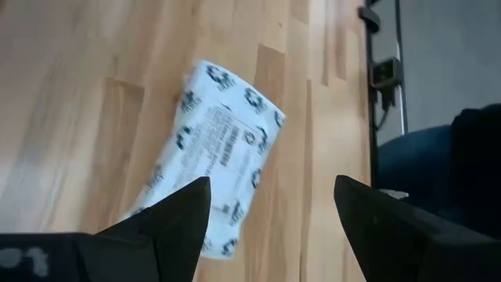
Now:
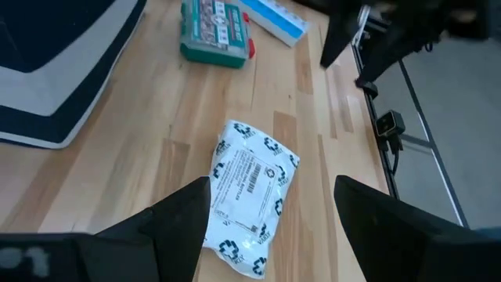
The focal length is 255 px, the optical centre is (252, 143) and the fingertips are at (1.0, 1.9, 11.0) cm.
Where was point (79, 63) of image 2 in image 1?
out of view
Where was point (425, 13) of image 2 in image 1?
out of view
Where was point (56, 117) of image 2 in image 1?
out of view
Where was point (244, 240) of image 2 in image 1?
[214, 224]
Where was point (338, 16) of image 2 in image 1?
out of view
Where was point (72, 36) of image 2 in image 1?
out of view
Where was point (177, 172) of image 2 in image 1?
[127, 127]
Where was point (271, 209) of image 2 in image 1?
[246, 183]
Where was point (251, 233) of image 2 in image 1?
[222, 214]
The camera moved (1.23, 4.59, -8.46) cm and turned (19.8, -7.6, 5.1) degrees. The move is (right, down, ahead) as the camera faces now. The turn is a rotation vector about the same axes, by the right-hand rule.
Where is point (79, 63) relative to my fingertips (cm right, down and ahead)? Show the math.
Match in image 1: out of view, so can't triangulate
Depth ≈ 25.2 cm
Right of the camera ≈ -17.3 cm
Down from the camera ≈ -8.0 cm
Offset = (right, down, depth) - fingertips = (-17.3, -8.0, 25.2) - (1.0, 1.9, 11.0) = (-18.3, -9.9, 14.2) cm
Between the fingers? no
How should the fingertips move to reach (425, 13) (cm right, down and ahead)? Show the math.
Match in image 1: out of view, so can't triangulate
Depth ≈ 21.3 cm
Right of the camera ≈ 14.7 cm
Down from the camera ≈ -11.0 cm
Offset = (right, down, depth) - fingertips = (14.7, -11.0, 21.3) - (1.0, 1.9, 11.0) = (13.7, -12.9, 10.3) cm
Between the fingers? no
